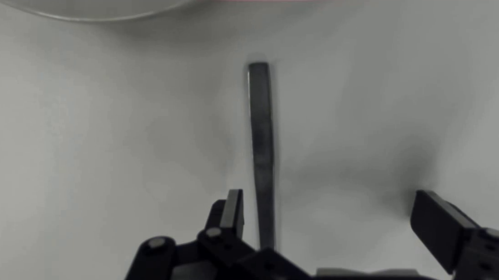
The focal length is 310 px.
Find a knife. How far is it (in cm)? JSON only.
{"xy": [262, 135], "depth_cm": 15.8}
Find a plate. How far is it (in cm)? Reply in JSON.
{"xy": [92, 17], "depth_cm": 13.1}
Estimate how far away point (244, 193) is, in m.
0.173
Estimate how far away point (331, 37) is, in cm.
13.8
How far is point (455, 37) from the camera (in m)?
0.130
